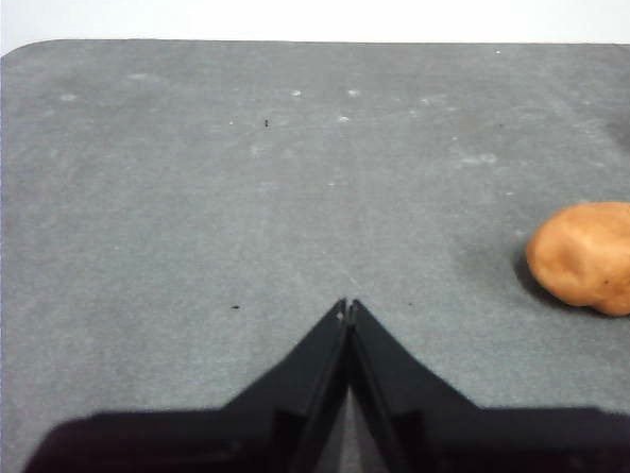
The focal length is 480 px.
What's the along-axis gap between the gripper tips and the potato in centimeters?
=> About 10.7 cm
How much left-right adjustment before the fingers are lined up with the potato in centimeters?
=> 13.1 cm right
